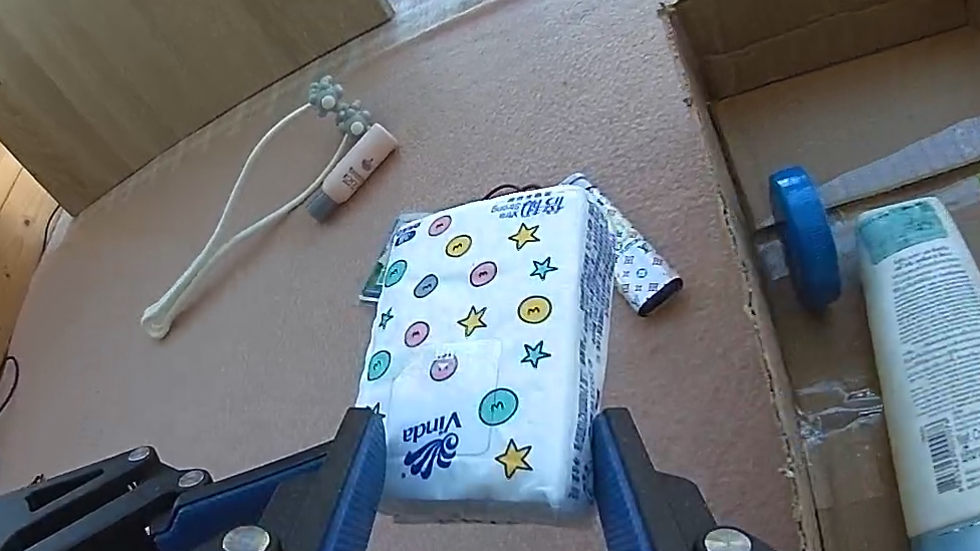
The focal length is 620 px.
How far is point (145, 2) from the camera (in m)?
0.488
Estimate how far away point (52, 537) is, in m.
0.109
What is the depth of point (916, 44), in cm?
23.3
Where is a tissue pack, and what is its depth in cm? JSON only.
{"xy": [496, 341], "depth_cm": 12.3}
